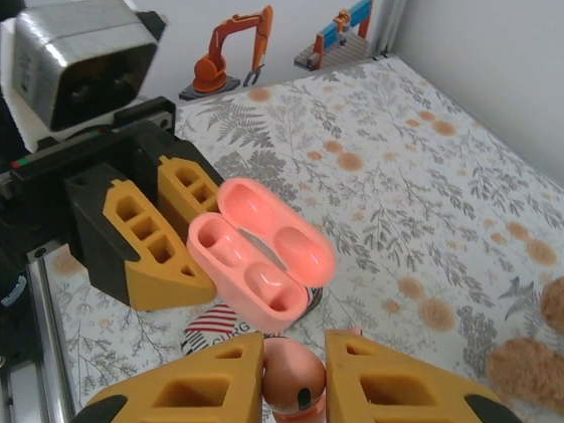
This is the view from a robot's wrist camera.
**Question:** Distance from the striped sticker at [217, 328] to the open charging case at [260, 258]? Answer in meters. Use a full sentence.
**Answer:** From the open charging case at [260, 258] to the striped sticker at [217, 328] it is 0.261m.

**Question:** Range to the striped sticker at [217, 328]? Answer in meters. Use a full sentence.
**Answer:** From the lens, the striped sticker at [217, 328] is about 0.404m away.

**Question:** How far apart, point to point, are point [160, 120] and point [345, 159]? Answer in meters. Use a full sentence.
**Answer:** From point [160, 120] to point [345, 159] it is 0.436m.

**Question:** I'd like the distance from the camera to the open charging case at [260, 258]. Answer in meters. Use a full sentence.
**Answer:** In this image, the depth of the open charging case at [260, 258] is roughly 0.169m.

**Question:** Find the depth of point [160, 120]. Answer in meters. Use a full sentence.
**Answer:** Seen from the camera, point [160, 120] lies at a depth of 0.218m.

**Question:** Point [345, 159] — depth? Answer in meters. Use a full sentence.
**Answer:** As far as I can tell, point [345, 159] is 0.620m from the camera.

